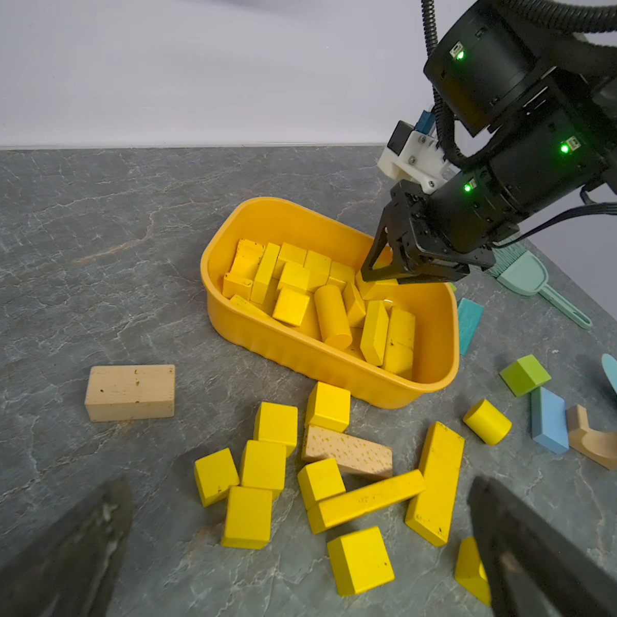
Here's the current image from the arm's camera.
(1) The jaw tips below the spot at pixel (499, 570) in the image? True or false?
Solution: False.
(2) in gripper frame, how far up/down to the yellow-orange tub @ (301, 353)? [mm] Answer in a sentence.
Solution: It's 80 mm down in the gripper's frame.
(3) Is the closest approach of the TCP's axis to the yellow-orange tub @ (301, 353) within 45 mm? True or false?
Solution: false
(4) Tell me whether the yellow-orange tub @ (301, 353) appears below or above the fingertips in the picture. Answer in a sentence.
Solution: In the picture, the yellow-orange tub @ (301, 353) is above the fingertips.
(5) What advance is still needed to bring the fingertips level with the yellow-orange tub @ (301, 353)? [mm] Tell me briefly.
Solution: About 183 mm.
